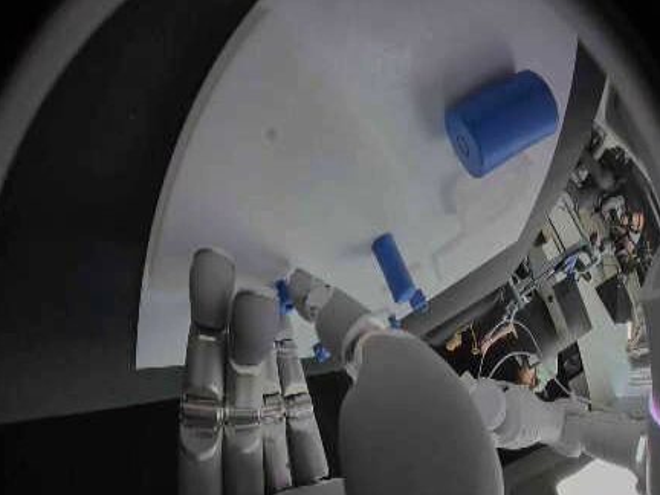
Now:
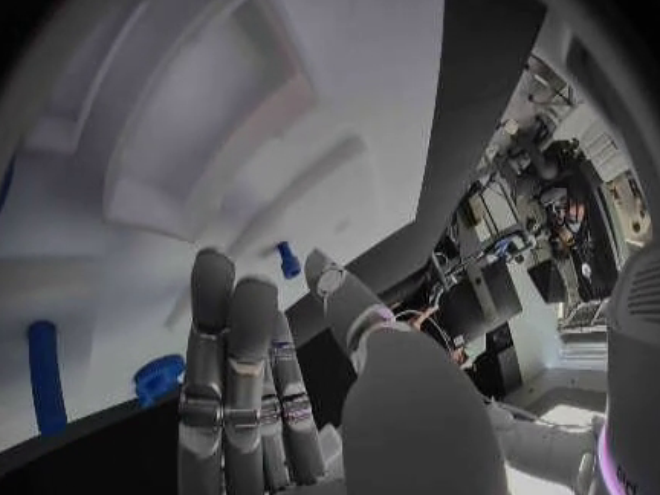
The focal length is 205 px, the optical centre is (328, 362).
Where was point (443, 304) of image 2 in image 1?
[518, 323]
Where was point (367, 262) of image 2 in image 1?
[479, 273]
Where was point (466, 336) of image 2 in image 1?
[540, 355]
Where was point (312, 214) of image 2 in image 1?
[483, 235]
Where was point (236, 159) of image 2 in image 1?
[481, 204]
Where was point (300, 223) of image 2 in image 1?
[477, 240]
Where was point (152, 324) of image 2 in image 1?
[380, 284]
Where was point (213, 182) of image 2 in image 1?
[470, 210]
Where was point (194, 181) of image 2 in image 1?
[466, 207]
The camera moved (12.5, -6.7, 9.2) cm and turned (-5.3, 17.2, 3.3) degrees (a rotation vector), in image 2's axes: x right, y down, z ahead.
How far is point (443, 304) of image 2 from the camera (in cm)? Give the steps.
Same point in image 1: (518, 323)
Lens distortion: too large to triangulate
Estimated depth ≈ 111.7 cm
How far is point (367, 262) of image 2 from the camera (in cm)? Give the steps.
Same point in image 1: (479, 273)
Lens distortion: too large to triangulate
Estimated depth ≈ 29.9 cm
